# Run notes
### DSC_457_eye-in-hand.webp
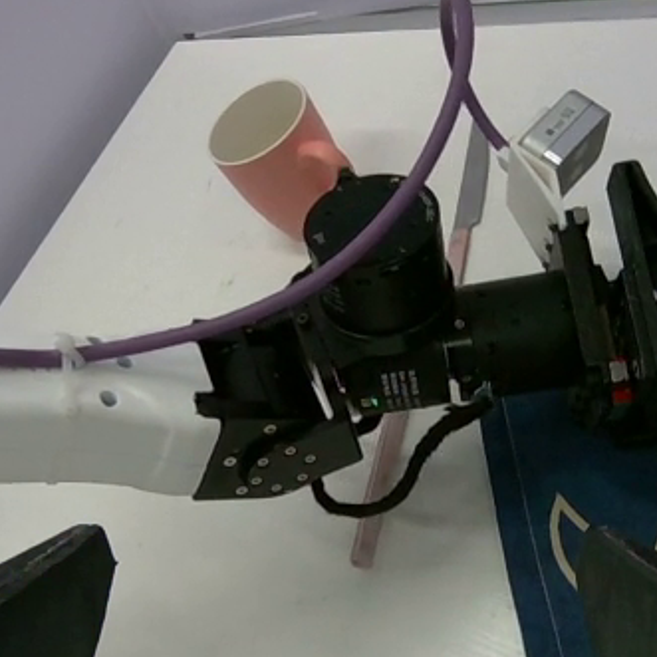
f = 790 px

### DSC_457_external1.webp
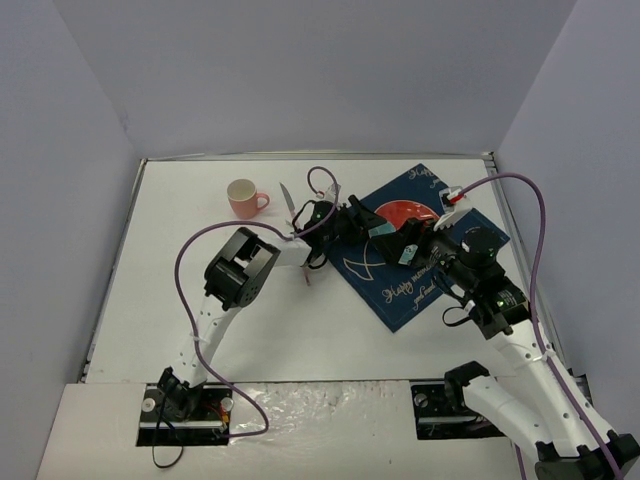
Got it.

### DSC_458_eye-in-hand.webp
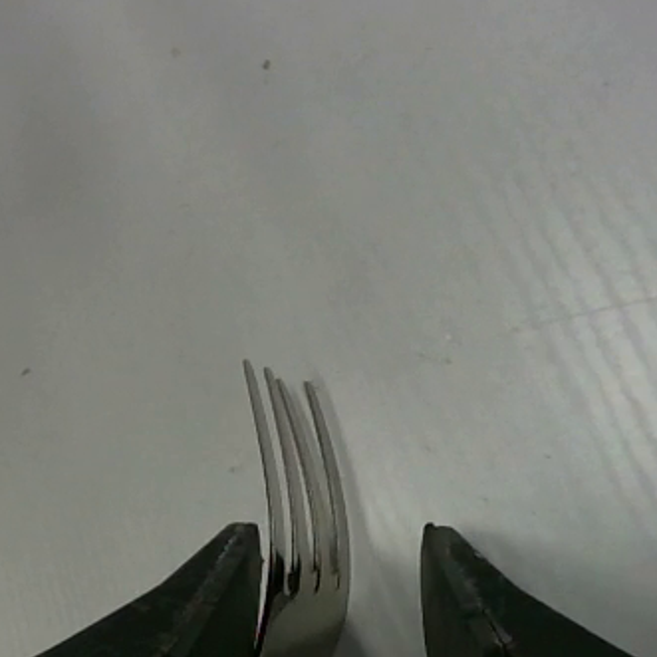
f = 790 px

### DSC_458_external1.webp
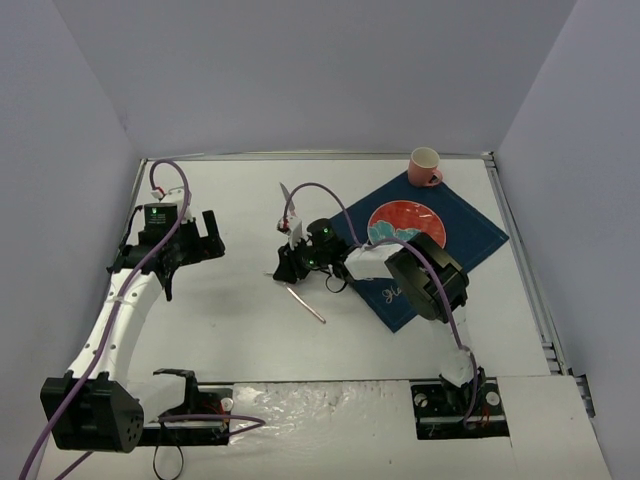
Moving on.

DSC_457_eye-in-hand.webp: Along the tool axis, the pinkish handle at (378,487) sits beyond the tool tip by 21.1 centimeters.
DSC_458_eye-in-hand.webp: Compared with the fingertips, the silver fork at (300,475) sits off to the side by 0.8 centimeters left.
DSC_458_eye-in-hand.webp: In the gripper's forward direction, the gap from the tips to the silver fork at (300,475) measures 2.0 centimeters.
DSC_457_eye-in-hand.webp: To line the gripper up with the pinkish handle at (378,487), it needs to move 2.3 centimeters right.
